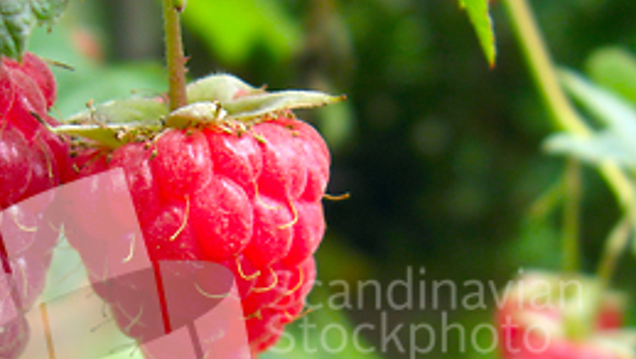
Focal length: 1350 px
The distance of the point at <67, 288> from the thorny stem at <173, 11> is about 0.02 m.
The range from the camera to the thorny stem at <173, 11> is 0.09 m.
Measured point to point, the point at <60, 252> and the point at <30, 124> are 0.01 m apart.
